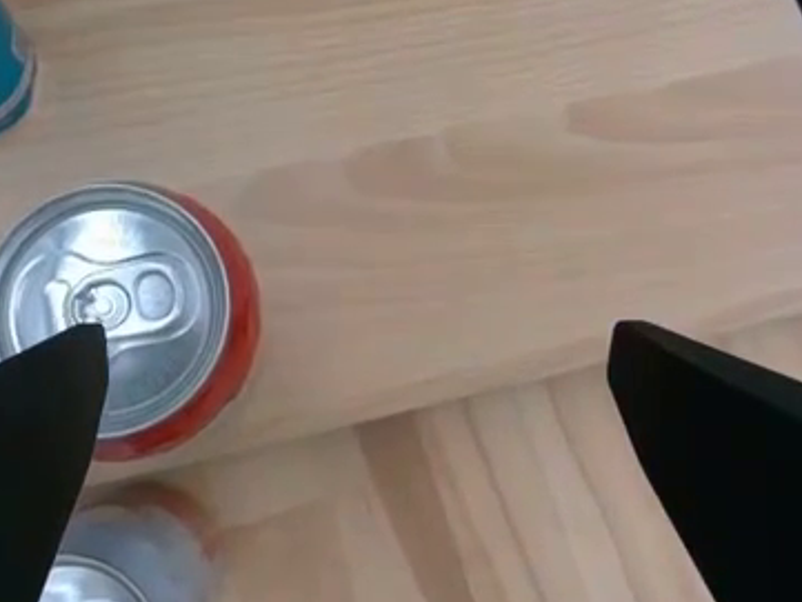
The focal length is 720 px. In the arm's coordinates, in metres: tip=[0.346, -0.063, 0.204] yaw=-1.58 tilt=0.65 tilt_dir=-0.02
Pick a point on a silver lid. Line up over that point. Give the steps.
Silver lid: pixel (109, 261)
Where the gripper would land: (324, 404)
Offset right in the image ≈ -0.051 m
Offset up in the image ≈ 0.024 m
Image right, in the arm's axes = (cos(yaw), sin(yaw)) = (cos(-1.58), sin(-1.58)) = (-0.009, -1.000)
Image up, in the arm's axes = (-sin(yaw), cos(yaw)) = (1.000, -0.009)
Move = offset right × image right + offset up × image up = -0.051 × (-0.009, -1.000) + 0.024 × (1.000, -0.009) = (0.024, 0.051) m
New position = tip + move = (0.346, -0.063) + (0.024, 0.051) = (0.370, -0.012) m
Length of the move = √(0.024² + 0.051²) = 0.056 m
Lined up to begin with (within 0.02 m)? 0.056 ≥ 0.02, so no
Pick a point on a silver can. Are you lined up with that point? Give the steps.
Silver can: pixel (134, 574)
Where the gripper would land: (324, 404)
Offset right in the image ≈ -0.053 m
Offset up in the image ≈ -0.046 m
Image right, in the arm's axes = (cos(yaw), sin(yaw)) = (cos(-1.58), sin(-1.58)) = (-0.009, -1.000)
Image up, in the arm's axes = (-sin(yaw), cos(yaw)) = (1.000, -0.009)
Move = offset right × image right + offset up × image up = -0.053 × (-0.009, -1.000) + (-0.046) × (1.000, -0.009) = (-0.046, 0.053) m
New position = tip + move = (0.346, -0.063) + (-0.046, 0.053) = (0.300, -0.010) m
Length of the move = √((-0.046)² + 0.053²) = 0.070 m
Lined up (within 0.02 m)? 0.070 ≥ 0.02, so no
